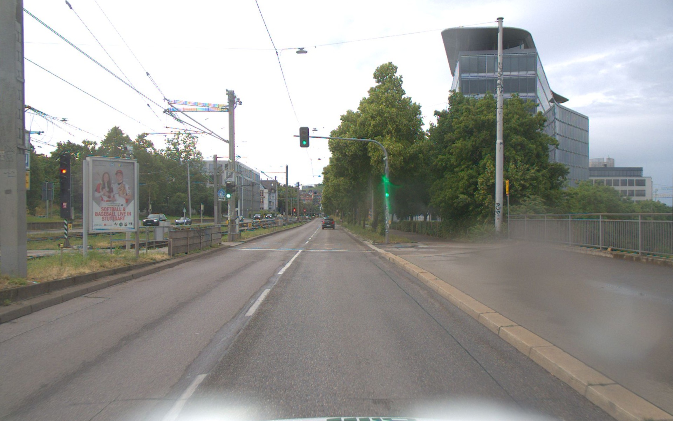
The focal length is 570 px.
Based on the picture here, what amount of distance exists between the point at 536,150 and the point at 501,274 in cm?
2003

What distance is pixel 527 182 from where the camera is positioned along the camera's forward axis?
3025cm

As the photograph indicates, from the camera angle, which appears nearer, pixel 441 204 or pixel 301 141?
pixel 301 141

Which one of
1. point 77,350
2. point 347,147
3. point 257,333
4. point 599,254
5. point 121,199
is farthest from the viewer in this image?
point 347,147

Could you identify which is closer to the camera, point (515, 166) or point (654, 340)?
point (654, 340)

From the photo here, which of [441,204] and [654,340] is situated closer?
[654,340]

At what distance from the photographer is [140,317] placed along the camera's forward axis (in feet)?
27.1

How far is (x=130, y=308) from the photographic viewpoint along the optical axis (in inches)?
354

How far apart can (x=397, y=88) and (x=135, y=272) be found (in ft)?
93.1

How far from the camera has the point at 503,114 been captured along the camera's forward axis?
3522 centimetres

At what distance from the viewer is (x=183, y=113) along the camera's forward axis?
31.1 m

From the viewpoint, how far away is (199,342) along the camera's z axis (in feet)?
22.1

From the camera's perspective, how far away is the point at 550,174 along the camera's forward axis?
33.4m

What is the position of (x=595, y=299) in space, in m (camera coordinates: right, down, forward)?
(4.32, 1.49, 9.65)

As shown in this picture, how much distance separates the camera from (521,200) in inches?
1185

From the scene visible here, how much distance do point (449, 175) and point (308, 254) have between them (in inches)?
527

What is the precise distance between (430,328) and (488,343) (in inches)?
42.4

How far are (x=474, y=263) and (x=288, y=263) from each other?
18.8 ft

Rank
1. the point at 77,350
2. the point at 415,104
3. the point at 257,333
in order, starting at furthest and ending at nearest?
1. the point at 415,104
2. the point at 257,333
3. the point at 77,350

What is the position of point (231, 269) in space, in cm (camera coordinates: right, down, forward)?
(-306, 166, 1565)

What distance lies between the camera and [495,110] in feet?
107

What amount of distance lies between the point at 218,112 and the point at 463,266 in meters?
21.0

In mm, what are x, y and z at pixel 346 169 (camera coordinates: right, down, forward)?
(345, -2562, 40980)
